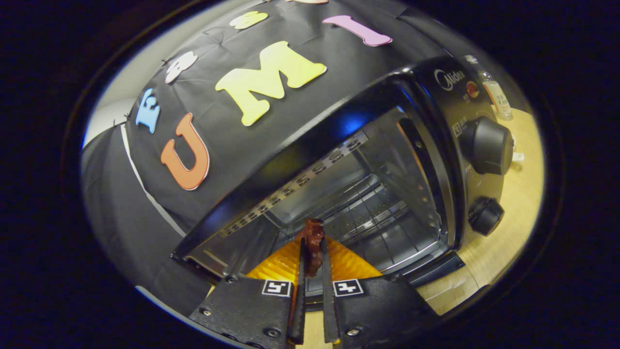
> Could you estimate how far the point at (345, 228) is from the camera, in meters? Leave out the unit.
0.24
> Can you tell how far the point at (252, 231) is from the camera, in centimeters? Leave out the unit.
25
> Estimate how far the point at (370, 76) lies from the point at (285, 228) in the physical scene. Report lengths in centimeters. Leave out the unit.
57
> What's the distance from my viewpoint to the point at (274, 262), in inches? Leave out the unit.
4
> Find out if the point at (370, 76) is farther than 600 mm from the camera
No
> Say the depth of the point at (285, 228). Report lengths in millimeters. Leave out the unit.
318
